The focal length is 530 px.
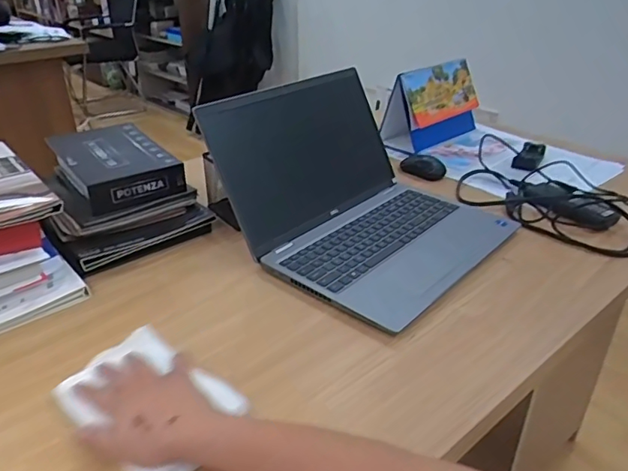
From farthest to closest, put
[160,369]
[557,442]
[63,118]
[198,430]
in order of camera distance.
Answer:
[63,118]
[557,442]
[160,369]
[198,430]

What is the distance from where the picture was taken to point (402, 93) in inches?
41.62

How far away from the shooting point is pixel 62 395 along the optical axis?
1.725 ft

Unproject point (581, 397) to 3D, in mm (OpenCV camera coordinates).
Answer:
(647, 393, 1277)

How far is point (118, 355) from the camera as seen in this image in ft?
1.86

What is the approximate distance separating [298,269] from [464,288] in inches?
9.25

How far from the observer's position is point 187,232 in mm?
804

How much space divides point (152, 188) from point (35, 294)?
221 millimetres

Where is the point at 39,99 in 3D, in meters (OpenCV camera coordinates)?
(-1.138, -0.564, 2.192)

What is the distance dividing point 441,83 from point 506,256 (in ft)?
1.56

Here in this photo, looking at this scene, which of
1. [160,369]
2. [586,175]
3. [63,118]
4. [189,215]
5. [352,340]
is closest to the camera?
[160,369]

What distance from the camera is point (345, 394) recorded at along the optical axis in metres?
0.65

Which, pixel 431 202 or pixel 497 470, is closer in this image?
pixel 431 202

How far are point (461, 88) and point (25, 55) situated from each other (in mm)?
1774

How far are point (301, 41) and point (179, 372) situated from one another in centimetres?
255.5

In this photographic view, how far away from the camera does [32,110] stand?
7.128 feet

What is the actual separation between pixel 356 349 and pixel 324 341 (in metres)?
0.04

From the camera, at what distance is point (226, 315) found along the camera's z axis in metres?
0.71

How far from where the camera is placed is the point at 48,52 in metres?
2.16

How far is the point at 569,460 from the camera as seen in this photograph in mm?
1394

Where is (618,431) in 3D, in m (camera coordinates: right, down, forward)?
(0.846, 0.545, 1.467)

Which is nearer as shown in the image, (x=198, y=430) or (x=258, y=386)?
(x=198, y=430)

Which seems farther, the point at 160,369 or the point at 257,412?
the point at 257,412
